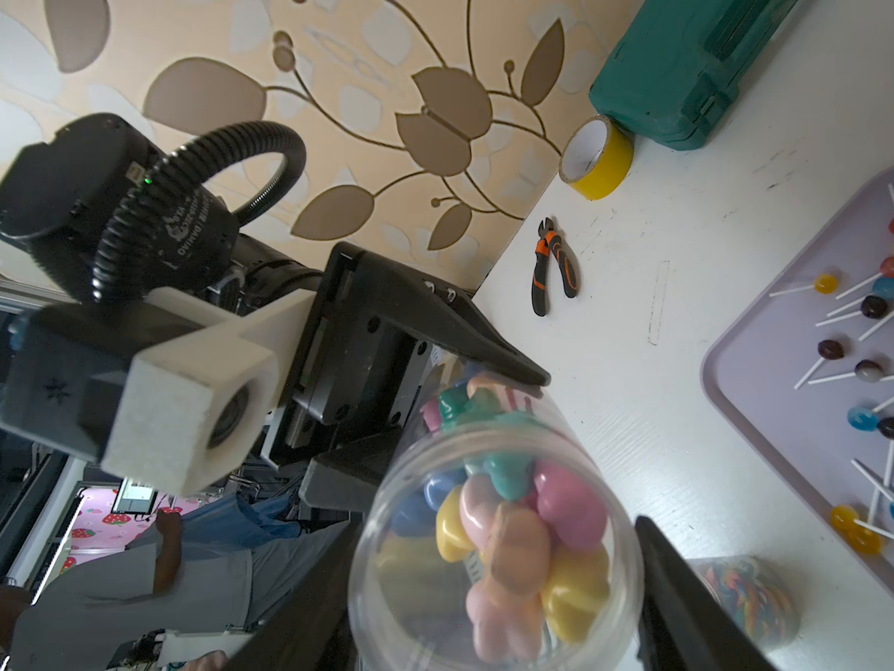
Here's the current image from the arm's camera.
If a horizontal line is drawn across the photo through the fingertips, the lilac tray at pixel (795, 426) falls above it.
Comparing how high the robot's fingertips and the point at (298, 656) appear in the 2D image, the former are higher.
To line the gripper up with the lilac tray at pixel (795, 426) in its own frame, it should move 226 mm right and 98 mm down.
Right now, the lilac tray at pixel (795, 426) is 294 mm from the gripper tips.
